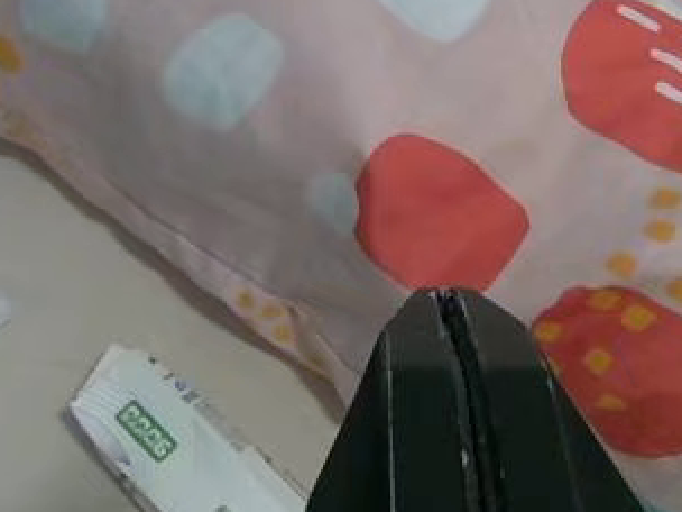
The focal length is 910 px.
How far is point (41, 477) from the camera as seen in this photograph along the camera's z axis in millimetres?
344

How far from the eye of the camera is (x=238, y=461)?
1.108 ft

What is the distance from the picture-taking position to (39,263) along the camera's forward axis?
1.272 feet

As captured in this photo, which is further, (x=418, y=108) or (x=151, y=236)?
(x=151, y=236)

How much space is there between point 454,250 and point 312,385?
101 millimetres

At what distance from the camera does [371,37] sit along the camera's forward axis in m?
0.32

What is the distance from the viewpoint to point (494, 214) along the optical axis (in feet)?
1.02

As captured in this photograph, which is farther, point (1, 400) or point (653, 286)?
point (1, 400)

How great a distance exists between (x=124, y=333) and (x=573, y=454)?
12.52 inches

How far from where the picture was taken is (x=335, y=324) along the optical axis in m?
0.34

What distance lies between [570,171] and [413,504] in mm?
253

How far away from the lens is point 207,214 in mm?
351

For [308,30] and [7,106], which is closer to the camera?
[308,30]

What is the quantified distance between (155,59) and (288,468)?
162mm

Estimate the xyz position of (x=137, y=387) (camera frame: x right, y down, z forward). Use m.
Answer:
(-0.073, 0.048, 0.342)

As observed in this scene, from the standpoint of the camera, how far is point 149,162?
0.35 metres

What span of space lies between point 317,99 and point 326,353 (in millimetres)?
98

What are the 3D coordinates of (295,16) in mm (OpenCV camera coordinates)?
(-16, -84, 324)

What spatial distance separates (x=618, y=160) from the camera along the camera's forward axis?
0.31 m

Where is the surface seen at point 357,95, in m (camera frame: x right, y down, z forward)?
(0.007, -0.055, 0.315)

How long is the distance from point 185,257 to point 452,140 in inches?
4.74
